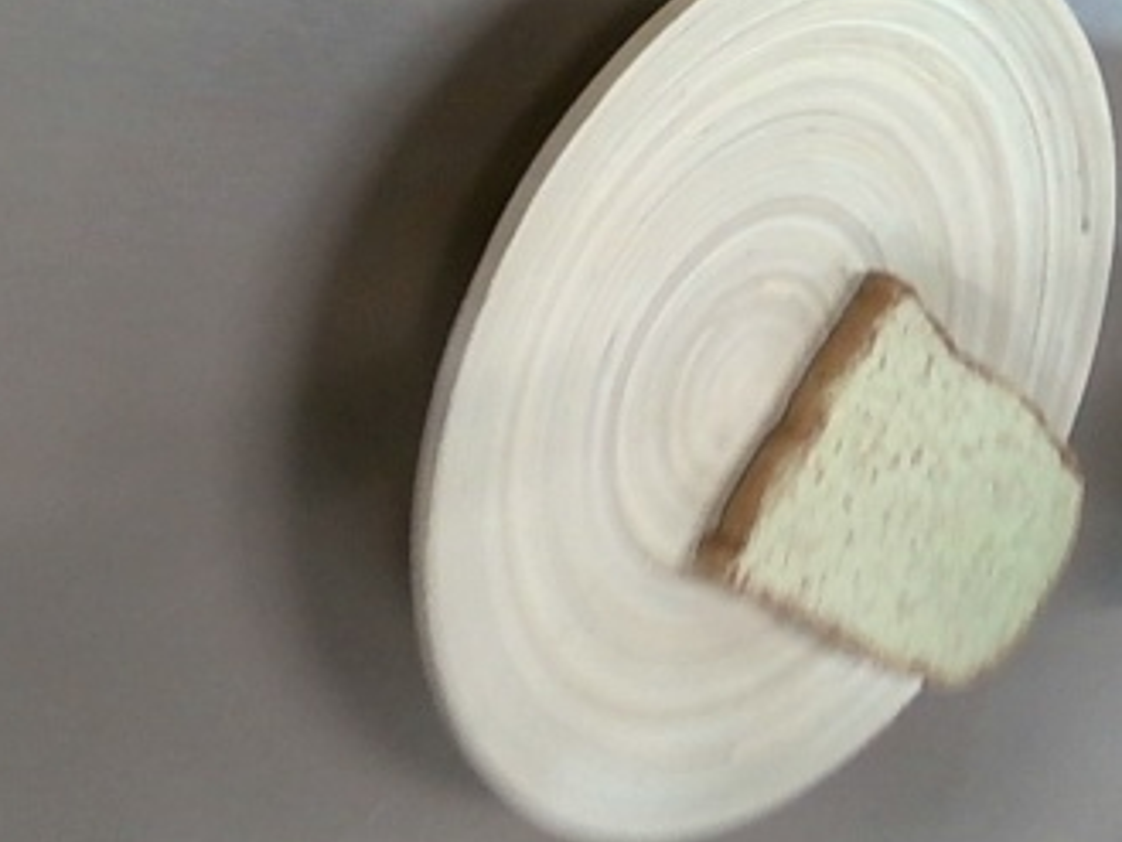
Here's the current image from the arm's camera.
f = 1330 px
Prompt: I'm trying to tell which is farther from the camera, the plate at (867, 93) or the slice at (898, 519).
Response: The slice.

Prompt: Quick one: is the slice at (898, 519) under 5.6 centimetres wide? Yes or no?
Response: No.

